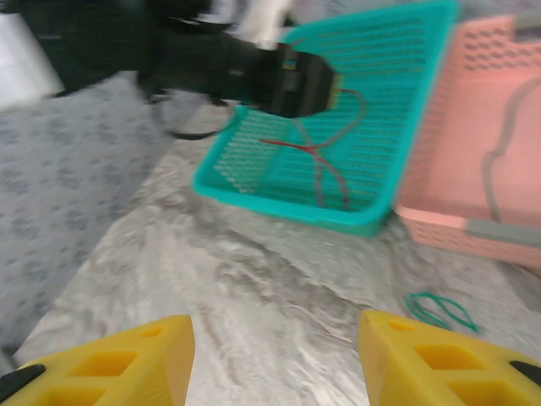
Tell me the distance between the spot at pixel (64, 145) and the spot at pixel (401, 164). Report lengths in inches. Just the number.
23.6
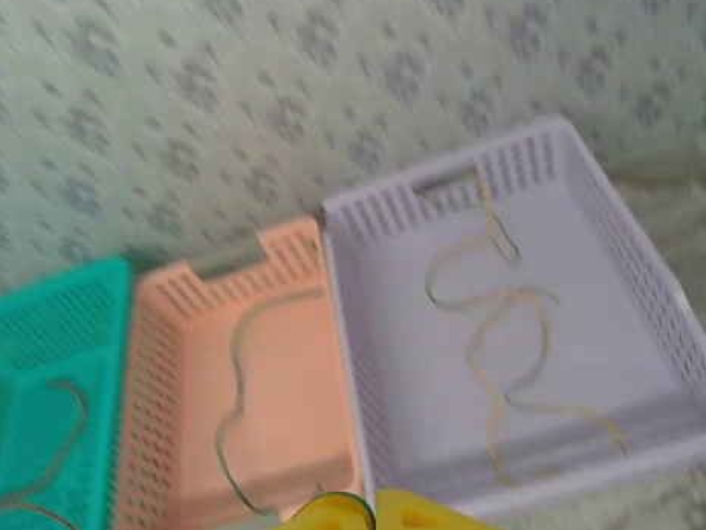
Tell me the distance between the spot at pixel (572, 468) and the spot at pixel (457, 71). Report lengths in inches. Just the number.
14.2
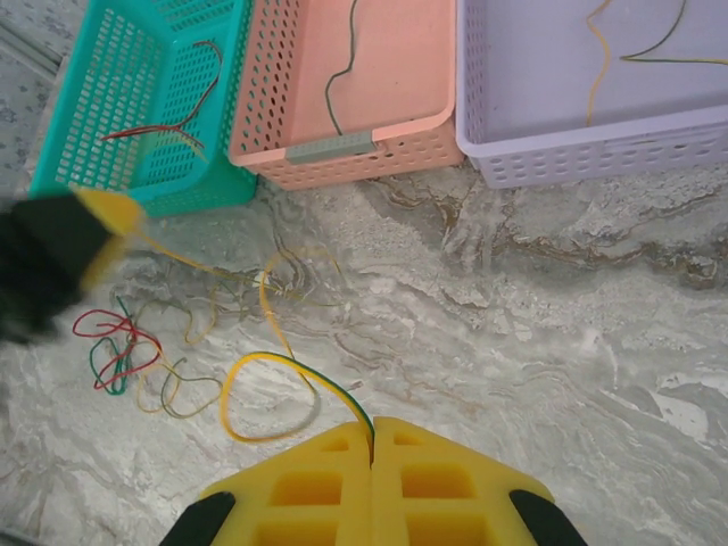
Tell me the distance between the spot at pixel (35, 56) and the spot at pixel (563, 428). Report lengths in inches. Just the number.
39.5
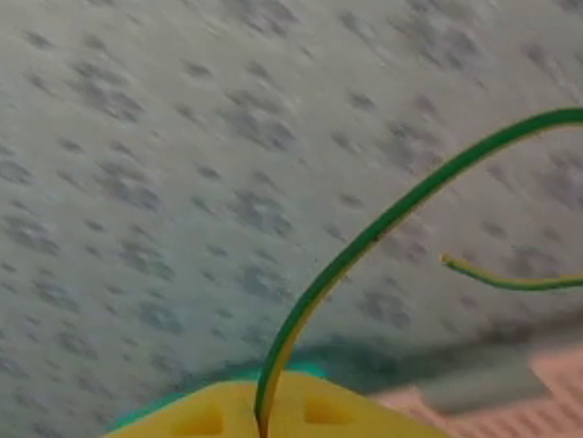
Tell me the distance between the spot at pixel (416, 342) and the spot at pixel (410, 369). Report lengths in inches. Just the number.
1.2
